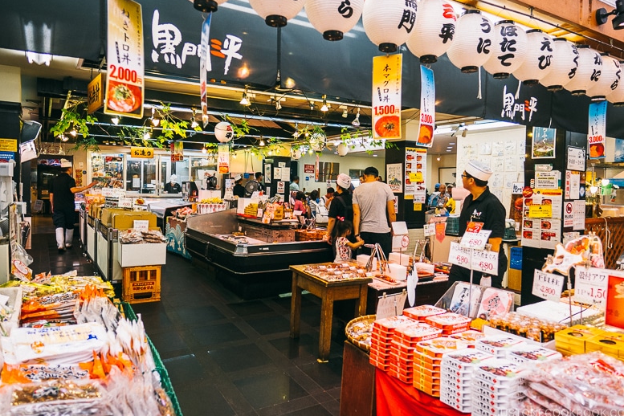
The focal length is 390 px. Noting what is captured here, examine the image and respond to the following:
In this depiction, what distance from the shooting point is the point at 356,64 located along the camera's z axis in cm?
418

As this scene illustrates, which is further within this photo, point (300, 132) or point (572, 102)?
point (300, 132)

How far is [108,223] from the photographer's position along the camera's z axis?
6.73 metres

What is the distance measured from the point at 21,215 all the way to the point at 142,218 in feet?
6.05

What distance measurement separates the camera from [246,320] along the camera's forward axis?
5274mm

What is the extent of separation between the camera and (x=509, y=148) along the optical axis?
35.9 feet

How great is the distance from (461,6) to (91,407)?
4464 mm

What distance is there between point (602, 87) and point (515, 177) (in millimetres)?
6914

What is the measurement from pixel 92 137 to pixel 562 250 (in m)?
14.1

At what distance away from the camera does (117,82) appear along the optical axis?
2.69 metres

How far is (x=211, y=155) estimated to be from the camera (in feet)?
54.8

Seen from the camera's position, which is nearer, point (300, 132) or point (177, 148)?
point (300, 132)

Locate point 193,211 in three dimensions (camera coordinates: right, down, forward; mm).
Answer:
(-2809, 84, 9343)

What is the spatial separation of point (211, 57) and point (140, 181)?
16353 mm

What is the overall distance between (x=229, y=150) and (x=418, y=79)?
9.62 meters

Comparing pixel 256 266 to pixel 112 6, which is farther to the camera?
pixel 256 266

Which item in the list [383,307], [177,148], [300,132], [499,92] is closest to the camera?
[383,307]

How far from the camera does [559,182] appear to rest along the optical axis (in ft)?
19.9

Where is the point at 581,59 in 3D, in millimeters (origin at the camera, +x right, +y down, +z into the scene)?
(2702, -1492, 3927)

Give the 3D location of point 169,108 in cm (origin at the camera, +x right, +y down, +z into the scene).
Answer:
(-304, -214, 843)

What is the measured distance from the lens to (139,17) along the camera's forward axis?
2.86m

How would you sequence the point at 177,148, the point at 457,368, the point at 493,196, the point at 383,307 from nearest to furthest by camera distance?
the point at 457,368, the point at 383,307, the point at 493,196, the point at 177,148

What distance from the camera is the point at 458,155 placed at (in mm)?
12319
